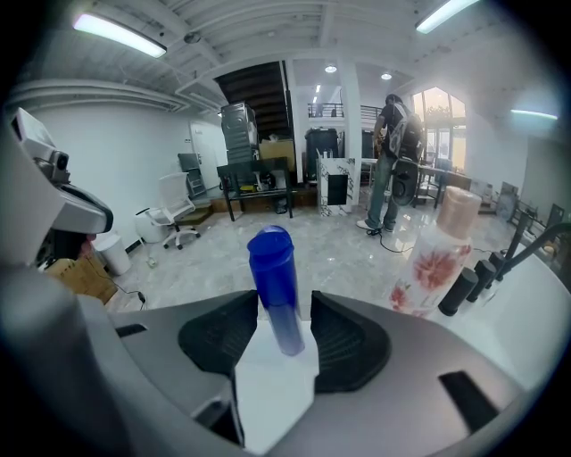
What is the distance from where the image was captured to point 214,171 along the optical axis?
400.1cm

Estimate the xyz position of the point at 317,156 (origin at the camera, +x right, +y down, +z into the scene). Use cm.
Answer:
(54.2, -122.7, 218.8)

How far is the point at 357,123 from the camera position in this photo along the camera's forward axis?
5.215 feet

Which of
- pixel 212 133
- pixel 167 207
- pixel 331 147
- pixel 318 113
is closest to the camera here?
pixel 167 207

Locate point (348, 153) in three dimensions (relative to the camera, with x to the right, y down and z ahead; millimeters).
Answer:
(977, -1141, 1866)

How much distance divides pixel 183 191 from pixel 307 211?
1.84 m

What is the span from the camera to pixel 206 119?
3.25m

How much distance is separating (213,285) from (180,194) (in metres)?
1.33

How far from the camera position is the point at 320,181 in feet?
5.69

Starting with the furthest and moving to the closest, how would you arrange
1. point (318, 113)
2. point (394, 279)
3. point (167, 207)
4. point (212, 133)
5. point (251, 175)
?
point (318, 113) > point (212, 133) > point (251, 175) > point (167, 207) > point (394, 279)

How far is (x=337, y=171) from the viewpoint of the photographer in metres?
1.61

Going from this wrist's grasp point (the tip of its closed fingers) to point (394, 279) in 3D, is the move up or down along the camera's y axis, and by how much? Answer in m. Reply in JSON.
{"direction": "down", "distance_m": 0.349}

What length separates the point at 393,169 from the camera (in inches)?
40.36

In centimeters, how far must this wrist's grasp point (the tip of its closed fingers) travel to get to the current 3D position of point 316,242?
130.0

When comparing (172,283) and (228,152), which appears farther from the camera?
(228,152)

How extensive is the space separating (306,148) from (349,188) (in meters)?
1.18

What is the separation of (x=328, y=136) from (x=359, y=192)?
109.1 cm

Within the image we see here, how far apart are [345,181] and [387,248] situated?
3.228 feet

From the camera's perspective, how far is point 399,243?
45.74 inches

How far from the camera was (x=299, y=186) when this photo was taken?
2356 millimetres

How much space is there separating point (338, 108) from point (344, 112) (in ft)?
20.92

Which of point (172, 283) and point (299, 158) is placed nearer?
point (172, 283)

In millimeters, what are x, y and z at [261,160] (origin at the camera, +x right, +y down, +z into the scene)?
(-318, -861, 1637)

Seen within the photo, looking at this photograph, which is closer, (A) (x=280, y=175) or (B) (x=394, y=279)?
(B) (x=394, y=279)

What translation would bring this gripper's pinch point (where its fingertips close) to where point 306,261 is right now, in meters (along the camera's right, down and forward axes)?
(0.180, 0.252, 1.021)

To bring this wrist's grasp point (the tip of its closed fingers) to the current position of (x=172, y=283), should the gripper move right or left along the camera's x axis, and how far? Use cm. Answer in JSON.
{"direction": "left", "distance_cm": 104.2}

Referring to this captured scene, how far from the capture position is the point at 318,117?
19.093 ft
